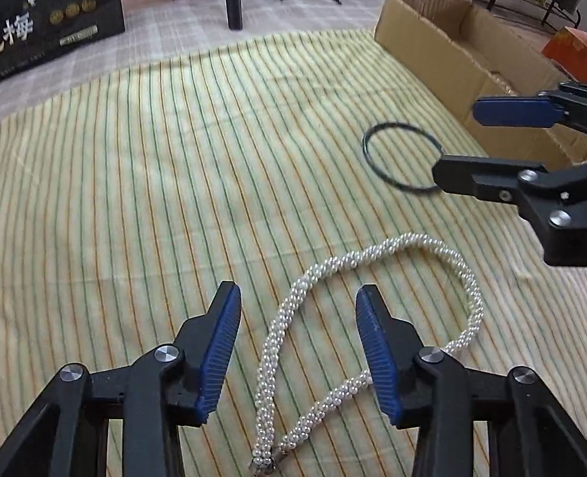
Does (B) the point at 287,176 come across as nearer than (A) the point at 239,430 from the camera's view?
No

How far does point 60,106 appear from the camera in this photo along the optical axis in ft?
0.690

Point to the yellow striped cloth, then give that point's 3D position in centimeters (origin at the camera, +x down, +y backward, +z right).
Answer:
(135, 170), at (-4.2, -19.2, -10.3)

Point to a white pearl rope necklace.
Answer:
(347, 261)

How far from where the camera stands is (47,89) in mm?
222

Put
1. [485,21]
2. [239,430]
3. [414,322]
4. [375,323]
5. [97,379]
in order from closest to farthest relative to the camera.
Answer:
[97,379]
[375,323]
[239,430]
[414,322]
[485,21]

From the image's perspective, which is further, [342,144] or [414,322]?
[342,144]

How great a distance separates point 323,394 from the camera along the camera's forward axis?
0.482 feet

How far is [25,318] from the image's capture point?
0.445 ft

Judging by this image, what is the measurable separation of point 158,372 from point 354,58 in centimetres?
31.0

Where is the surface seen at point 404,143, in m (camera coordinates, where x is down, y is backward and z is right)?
(-0.071, -0.231, 0.084)

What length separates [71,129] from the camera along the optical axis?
0.656 ft

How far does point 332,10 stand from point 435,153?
261 mm

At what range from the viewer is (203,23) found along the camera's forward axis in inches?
11.80

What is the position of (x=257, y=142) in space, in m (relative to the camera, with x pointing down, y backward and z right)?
(-0.065, -0.214, -0.024)

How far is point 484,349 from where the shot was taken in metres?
0.164

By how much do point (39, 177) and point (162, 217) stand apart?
108 millimetres

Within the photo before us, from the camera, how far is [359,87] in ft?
0.853

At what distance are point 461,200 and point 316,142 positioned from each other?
0.369 feet
